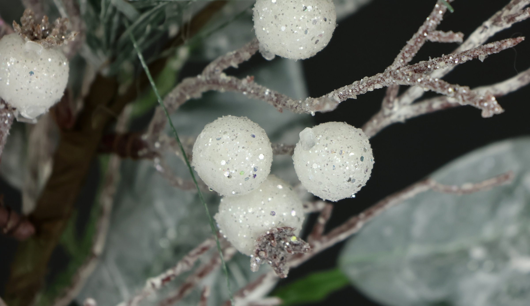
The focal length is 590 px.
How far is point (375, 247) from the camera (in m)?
0.129
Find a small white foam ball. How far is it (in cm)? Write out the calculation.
Location: (260, 213)
Edges: (220, 229), (298, 197)
Span in pixels = sqrt((298 - 220)^2 + (229 - 197)^2) = 84 px
Physical span: about 1.1 cm
Distance = focal length * physical span / span in pixels = 590 * 1.1 / 84 = 7.7 cm
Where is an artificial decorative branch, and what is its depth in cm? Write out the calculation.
Location: (357, 224)
Edges: (224, 305), (510, 171)
Span in pixels = sqrt((510 - 224)^2 + (305 - 171)^2) = 316 px
Physical span: about 5.4 cm
Distance = focal length * physical span / span in pixels = 590 * 5.4 / 316 = 10.1 cm
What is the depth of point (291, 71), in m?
0.124
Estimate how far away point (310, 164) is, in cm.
7.4
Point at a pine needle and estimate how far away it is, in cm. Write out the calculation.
Location: (186, 160)
Edges: (127, 23), (233, 304)
Span in pixels = sqrt((233 - 127)^2 + (304 - 23)^2) = 300 px
Physical span: about 4.1 cm
Distance = focal length * physical span / span in pixels = 590 * 4.1 / 300 = 8.1 cm
